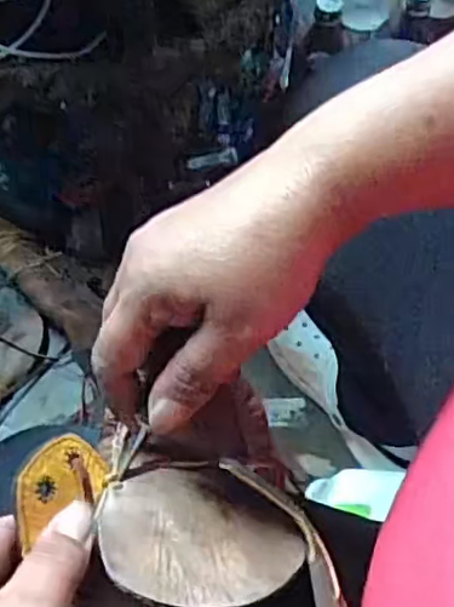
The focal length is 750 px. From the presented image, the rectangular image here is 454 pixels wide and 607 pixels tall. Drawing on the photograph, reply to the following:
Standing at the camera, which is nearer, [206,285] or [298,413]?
[206,285]

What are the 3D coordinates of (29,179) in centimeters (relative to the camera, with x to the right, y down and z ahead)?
(-22.0, -13.6, 84.9)

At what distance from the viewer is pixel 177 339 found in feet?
1.009

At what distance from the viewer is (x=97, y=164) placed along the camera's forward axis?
86.7 cm

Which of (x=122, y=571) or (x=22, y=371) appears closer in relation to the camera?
(x=122, y=571)

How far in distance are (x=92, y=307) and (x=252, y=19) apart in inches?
12.33

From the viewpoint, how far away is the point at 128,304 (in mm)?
301

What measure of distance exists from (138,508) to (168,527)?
0.049 feet

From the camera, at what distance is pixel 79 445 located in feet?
1.014

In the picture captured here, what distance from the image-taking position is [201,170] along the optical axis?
0.888 metres

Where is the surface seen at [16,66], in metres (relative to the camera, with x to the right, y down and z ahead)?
(-0.173, -0.194, 0.632)

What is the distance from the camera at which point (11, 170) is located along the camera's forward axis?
0.848 metres

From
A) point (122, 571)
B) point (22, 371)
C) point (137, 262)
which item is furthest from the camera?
point (22, 371)

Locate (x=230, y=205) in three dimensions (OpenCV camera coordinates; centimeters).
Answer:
(0.1, -3.8, 29.6)

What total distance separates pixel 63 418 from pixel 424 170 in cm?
60.5

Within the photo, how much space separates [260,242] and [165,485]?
0.114 meters

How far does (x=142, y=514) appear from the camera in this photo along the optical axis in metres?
0.303

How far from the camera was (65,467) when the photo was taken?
11.75 inches

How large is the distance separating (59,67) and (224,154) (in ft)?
0.940

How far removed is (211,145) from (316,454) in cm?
36.3

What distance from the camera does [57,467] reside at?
0.295 metres

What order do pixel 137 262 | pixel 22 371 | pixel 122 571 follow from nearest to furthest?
pixel 122 571
pixel 137 262
pixel 22 371
